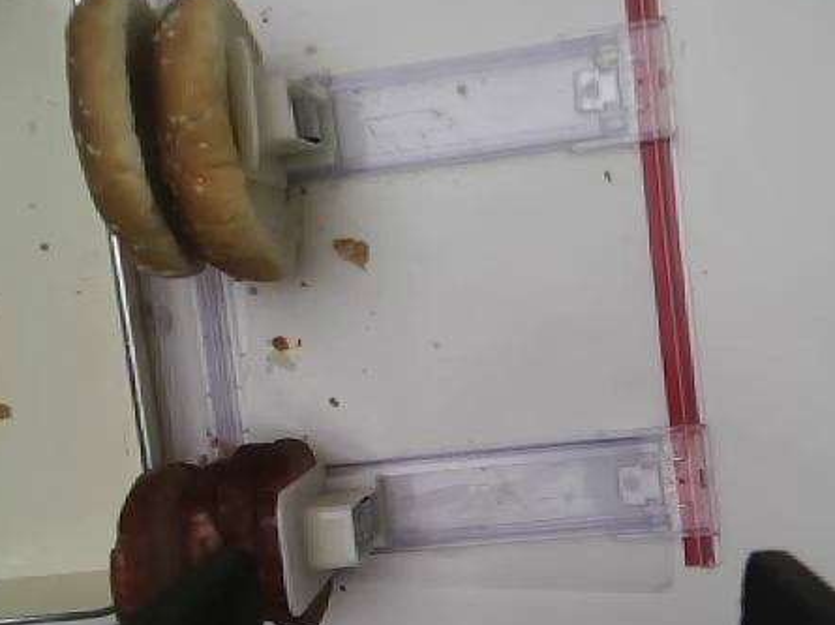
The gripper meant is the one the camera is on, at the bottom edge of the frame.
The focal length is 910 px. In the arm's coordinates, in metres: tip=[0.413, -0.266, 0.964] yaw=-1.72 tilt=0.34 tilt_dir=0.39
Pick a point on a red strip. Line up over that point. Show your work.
Red strip: pixel (678, 376)
Where the gripper would land: (600, 412)
Offset right in the picture ≈ 0.026 m
Offset up in the picture ≈ 0.013 m
Picture right, in the arm's axes = (cos(yaw), sin(yaw)) = (cos(-1.72), sin(-1.72)) = (-0.149, -0.989)
Picture up, in the arm's axes = (-sin(yaw), cos(yaw)) = (0.989, -0.149)
Move = offset right · picture right + offset up · picture up = 0.026 · (-0.149, -0.989) + 0.013 · (0.989, -0.149) = (0.009, -0.028) m
Target = tip + move = (0.413, -0.266) + (0.009, -0.028) = (0.422, -0.294) m
Distance to move = √(0.009² + (-0.028)²) = 0.029 m
Lined up already (within 0.02 m)? 0.029 ≥ 0.02, so no
